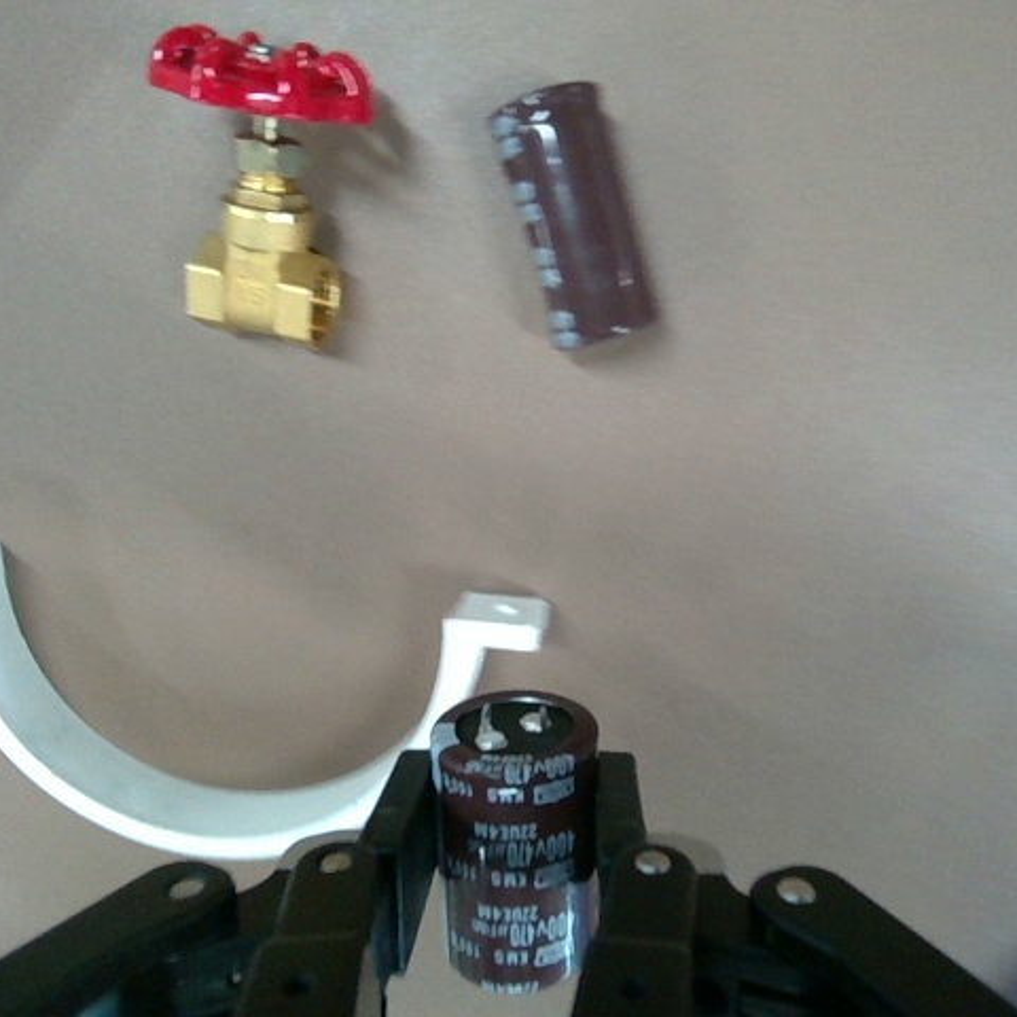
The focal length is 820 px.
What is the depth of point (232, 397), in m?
0.24
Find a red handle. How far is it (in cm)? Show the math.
Location: (246, 75)
Edge pixels: (153, 54), (370, 96)
Size in pixels = √((370 − 153)² + (96 − 54)²) = 221 px
True size ≈ 4.8 cm
Depth = focal length × true size ÷ size in pixels = 820 × 4.8 ÷ 221 = 17.8 cm
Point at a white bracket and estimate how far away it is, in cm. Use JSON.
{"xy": [143, 804], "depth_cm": 26.4}
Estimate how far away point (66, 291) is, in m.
0.24
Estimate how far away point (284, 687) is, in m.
0.27
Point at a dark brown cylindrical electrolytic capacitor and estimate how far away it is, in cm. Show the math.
Location: (551, 136)
Edge pixels: (538, 89), (610, 335)
Size in pixels = √((610 − 538)² + (335 − 89)²) = 256 px
True size ≈ 6.2 cm
Depth = focal length × true size ÷ size in pixels = 820 × 6.2 ÷ 256 = 19.9 cm
